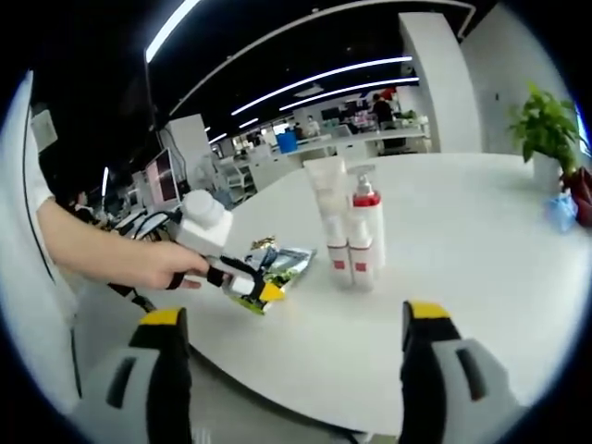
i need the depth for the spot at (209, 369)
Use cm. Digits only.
19.7
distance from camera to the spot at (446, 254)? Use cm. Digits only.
25.4
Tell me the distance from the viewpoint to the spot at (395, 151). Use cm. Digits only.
283.7
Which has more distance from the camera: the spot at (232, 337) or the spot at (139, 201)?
spot at (139, 201)
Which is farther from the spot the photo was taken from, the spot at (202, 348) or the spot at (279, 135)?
spot at (279, 135)
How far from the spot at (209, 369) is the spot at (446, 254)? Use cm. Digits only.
41.7
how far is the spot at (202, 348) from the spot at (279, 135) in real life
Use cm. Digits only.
321.5
